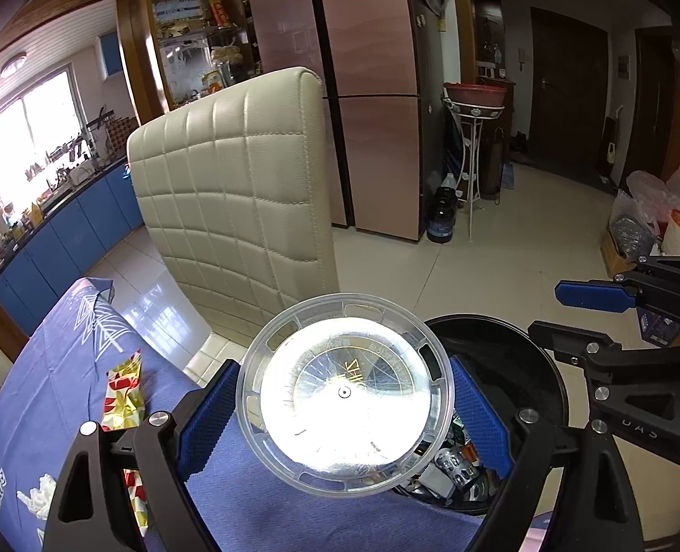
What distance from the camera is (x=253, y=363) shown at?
12.1 cm

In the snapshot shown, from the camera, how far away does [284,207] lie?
0.26m

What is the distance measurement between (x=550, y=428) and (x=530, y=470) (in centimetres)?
2.0

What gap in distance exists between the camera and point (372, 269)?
1419 millimetres

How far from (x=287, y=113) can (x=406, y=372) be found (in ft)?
0.72

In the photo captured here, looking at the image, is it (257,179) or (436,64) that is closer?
(257,179)

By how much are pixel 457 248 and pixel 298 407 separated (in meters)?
1.51

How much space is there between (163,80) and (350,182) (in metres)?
1.28

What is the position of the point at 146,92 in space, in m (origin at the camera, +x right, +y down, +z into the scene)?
(-1.204, -1.151, 1.147)

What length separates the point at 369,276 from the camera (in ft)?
4.54

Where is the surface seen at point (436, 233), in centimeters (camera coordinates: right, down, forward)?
(53.4, -23.8, 148.7)

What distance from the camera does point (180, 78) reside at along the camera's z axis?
1315 mm

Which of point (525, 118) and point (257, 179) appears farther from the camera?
point (525, 118)

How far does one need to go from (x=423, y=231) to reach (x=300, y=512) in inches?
60.85

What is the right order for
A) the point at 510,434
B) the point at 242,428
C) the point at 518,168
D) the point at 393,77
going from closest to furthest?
the point at 510,434
the point at 242,428
the point at 393,77
the point at 518,168

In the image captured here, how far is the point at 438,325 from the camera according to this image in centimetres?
30.3

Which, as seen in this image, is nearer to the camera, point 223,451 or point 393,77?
point 223,451

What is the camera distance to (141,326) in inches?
54.40

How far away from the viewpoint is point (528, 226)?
60.36 inches

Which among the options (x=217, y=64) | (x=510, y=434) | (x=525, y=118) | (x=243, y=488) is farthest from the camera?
(x=525, y=118)

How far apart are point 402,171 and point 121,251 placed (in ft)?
8.63

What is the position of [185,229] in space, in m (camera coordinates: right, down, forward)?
(-0.246, -0.075, 0.396)

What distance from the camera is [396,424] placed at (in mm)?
104
